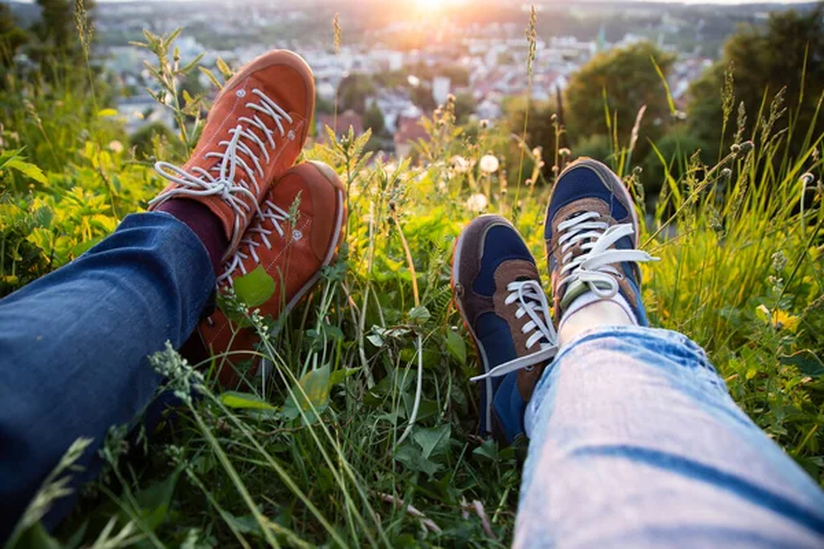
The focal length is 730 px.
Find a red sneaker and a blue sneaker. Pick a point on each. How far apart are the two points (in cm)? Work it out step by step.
Red sneaker: at (279, 255), depth ≈ 74.9 cm
Blue sneaker: at (501, 320), depth ≈ 71.7 cm
Offset across the image ≈ 23.3 cm
Depth offset = 74.9 − 71.7 = 3.2 cm
Distance = √(offset across the image² + depth offset²) = √(23.3² + 3.2²) = 23.5 cm
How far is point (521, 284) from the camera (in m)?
0.748
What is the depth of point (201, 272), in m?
0.640
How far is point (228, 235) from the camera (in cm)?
72.4
